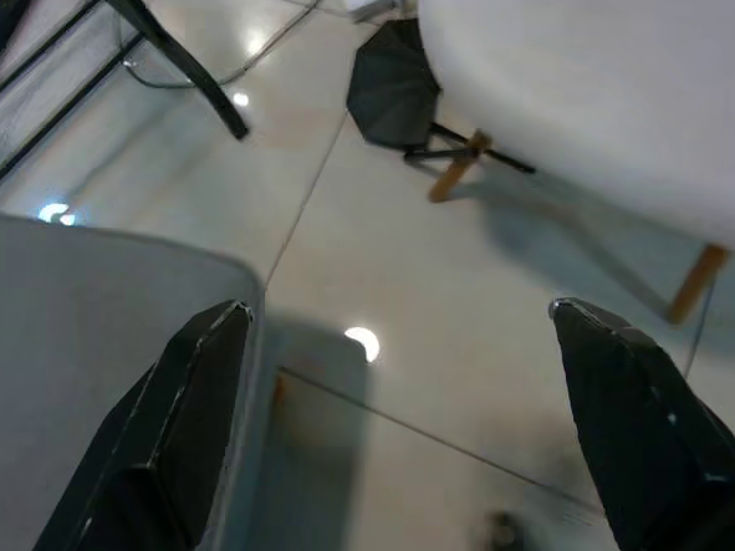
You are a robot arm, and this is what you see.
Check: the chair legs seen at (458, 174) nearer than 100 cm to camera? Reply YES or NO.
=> YES
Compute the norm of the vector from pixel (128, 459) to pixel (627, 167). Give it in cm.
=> Best guess: 37.4 cm.
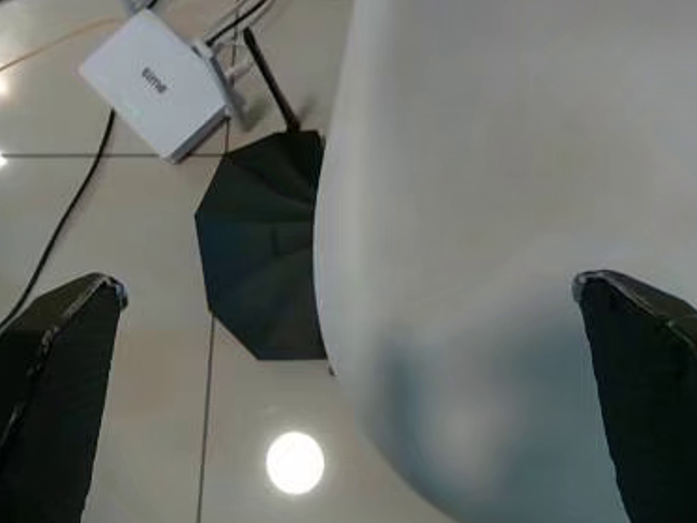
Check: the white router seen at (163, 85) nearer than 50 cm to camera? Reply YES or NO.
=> NO
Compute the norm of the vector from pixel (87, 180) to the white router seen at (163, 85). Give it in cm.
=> Best guess: 13.5 cm.
